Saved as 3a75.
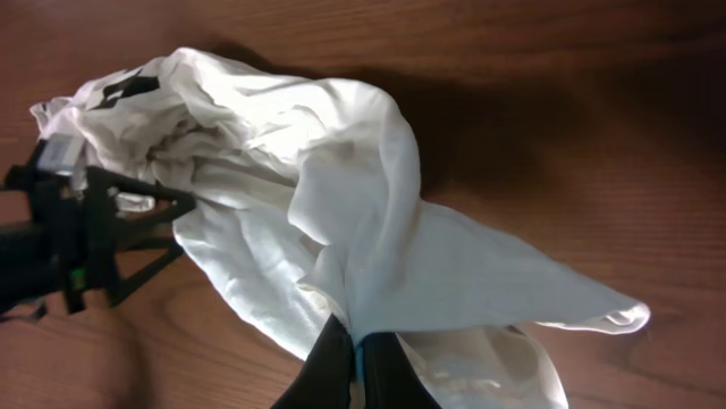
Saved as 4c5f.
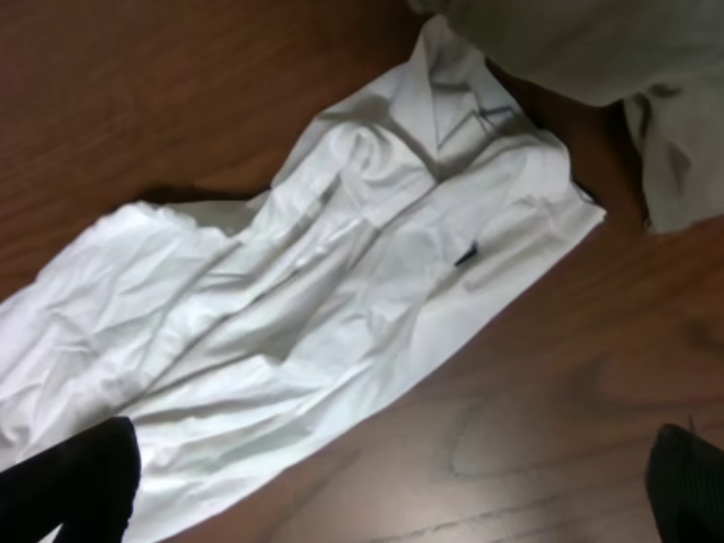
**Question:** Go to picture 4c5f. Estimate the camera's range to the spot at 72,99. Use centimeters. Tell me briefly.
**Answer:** The camera depth at the spot at 72,99 is 37.4 cm.

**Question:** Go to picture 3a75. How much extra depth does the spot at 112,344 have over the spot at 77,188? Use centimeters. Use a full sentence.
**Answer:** The depth of the spot at 112,344 exceeds that of the spot at 77,188 by 13.4 cm.

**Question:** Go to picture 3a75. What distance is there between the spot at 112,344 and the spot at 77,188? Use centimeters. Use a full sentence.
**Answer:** From the spot at 112,344 to the spot at 77,188 it is 23.6 cm.

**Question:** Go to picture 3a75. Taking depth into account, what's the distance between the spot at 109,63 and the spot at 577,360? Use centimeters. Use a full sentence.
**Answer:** Measured point to point, the spot at 109,63 and the spot at 577,360 are 61.0 cm apart.

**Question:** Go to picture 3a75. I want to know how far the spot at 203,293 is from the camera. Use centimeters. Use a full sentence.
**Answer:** The camera is separated from the spot at 203,293 by 39.8 cm.

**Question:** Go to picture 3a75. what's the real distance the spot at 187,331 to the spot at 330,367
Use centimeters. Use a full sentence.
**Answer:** As the crow flies, the spot at 187,331 to the spot at 330,367 is 40.1 cm.

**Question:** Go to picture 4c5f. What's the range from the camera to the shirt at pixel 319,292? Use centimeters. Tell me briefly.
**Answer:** The depth of the shirt at pixel 319,292 is 31.6 cm.

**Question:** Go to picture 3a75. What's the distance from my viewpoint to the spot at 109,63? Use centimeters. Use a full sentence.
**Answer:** The distance from the camera to the spot at 109,63 is 47.7 cm.

